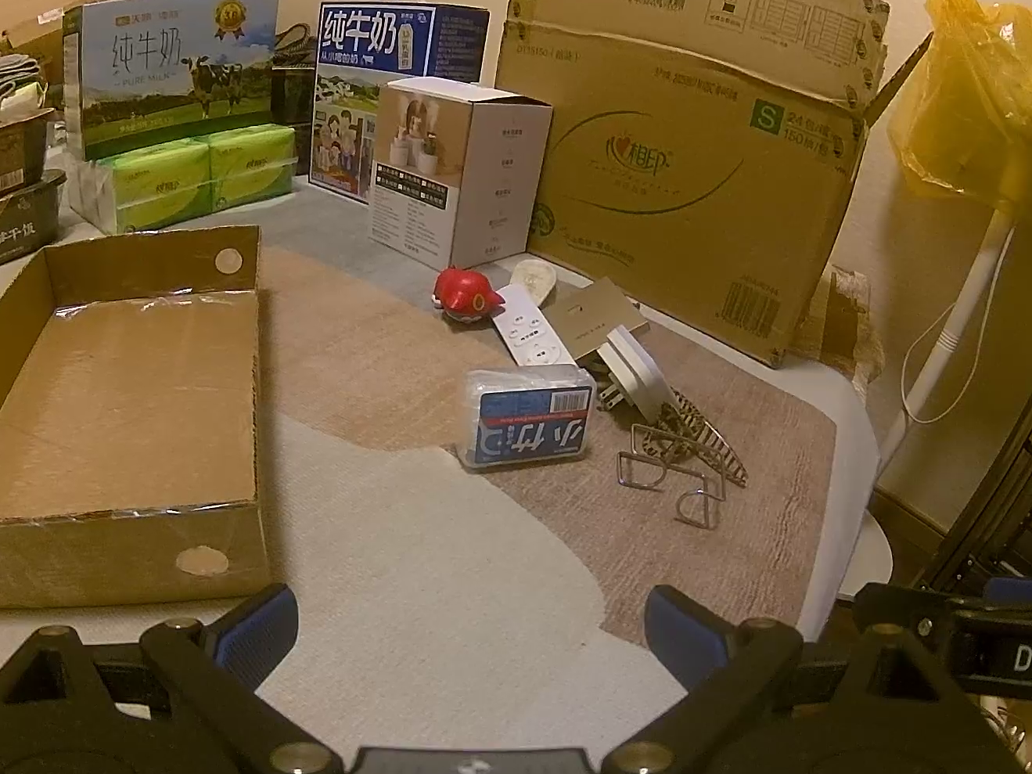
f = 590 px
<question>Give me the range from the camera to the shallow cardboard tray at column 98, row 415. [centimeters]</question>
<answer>Around 34.1 cm</answer>
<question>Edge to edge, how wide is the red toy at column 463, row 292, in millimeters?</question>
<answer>Around 62 mm</answer>
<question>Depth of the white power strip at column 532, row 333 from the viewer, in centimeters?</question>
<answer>Around 46.4 cm</answer>
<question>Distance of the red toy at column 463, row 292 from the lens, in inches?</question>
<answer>Around 18.7 in</answer>
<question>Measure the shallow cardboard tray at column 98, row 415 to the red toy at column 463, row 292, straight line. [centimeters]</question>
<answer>Around 30.2 cm</answer>
